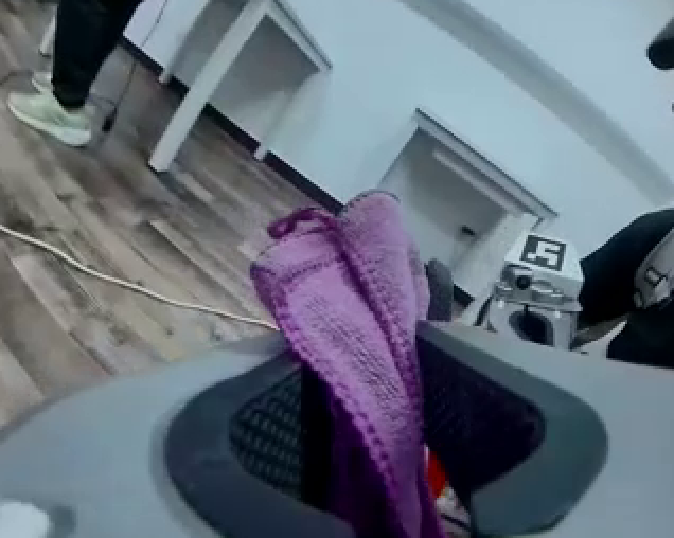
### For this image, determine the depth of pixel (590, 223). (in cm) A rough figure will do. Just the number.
166

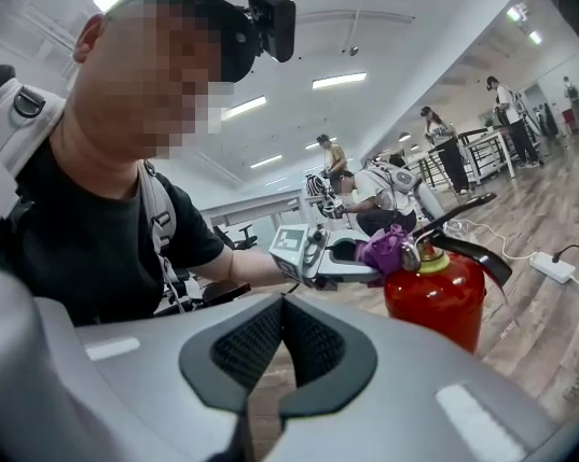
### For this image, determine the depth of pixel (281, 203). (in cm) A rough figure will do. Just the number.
122

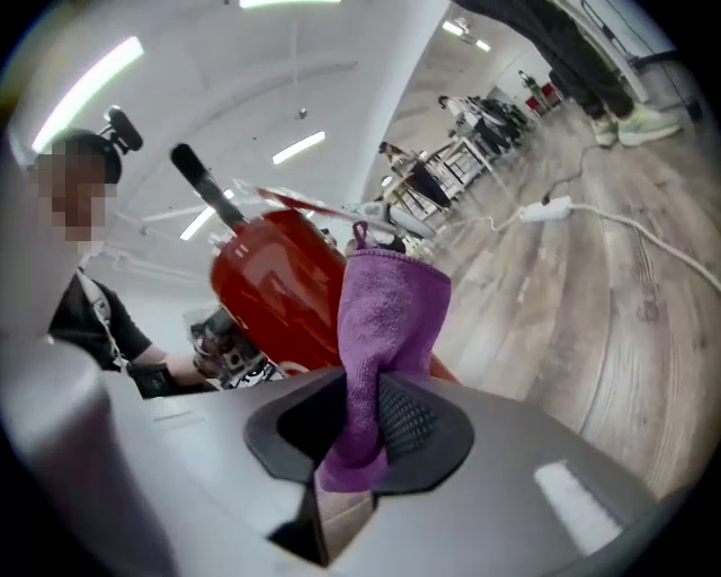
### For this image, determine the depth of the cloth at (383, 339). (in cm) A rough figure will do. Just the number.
10

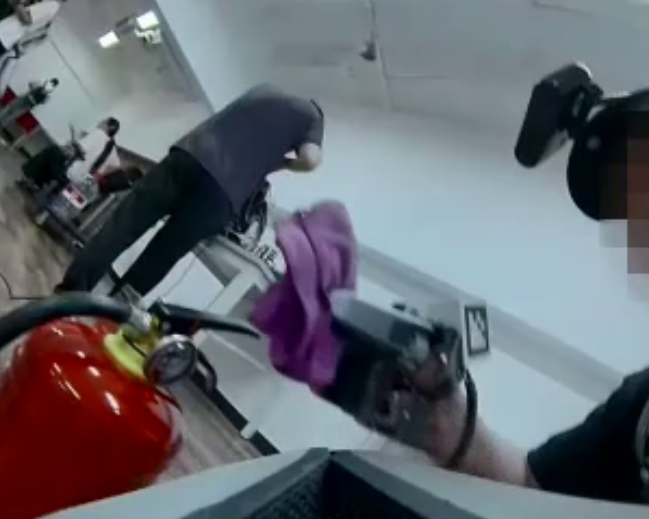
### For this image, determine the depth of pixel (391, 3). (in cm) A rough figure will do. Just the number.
246

